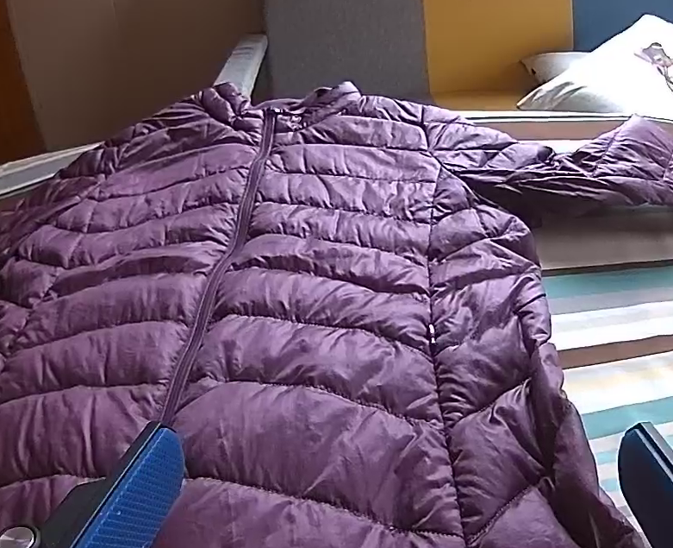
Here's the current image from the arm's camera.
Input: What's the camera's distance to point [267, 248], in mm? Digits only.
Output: 369
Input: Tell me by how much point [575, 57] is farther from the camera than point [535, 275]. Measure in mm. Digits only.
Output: 729
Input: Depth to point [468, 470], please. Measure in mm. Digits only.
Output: 219
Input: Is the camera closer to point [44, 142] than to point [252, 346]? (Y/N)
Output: N.
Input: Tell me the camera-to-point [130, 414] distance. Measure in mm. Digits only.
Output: 248
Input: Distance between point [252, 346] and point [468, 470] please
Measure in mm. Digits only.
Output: 129
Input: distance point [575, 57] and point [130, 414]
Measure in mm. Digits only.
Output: 1181
